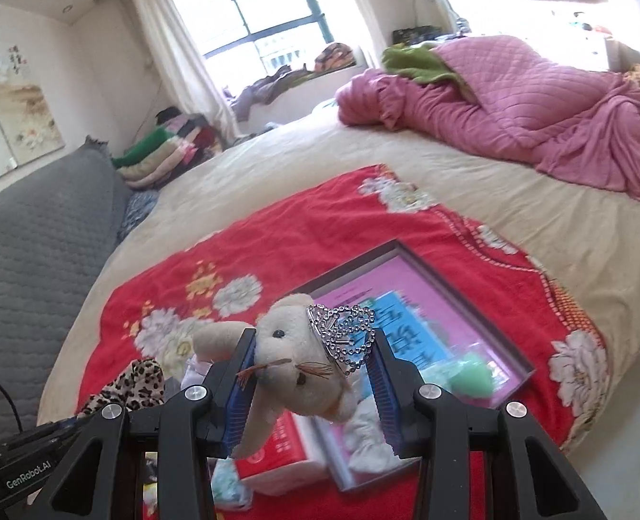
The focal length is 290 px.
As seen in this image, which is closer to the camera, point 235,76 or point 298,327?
point 298,327

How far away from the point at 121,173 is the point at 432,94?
1.896 m

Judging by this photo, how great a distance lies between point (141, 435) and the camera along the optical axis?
0.061 meters

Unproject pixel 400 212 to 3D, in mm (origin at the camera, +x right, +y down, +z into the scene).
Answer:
(154, -91, 549)

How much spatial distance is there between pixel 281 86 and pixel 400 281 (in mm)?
2813

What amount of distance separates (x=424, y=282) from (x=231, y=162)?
1317 millimetres

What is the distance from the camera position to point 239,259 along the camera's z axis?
636 millimetres

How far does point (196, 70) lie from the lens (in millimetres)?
2078

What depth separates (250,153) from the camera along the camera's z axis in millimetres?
1455

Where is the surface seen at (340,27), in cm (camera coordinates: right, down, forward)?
(25.2, -272.9, 266.9)

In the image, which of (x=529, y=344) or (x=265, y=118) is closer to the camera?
(x=529, y=344)

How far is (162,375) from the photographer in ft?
0.624

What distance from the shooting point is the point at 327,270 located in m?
0.510

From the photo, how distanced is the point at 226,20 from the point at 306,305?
3867 millimetres

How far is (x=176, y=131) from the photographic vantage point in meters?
1.987

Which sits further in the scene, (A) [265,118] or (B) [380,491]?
(A) [265,118]

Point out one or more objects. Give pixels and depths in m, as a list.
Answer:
- plush toy (298, 363): 0.104 m

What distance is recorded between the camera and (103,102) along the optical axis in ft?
6.552
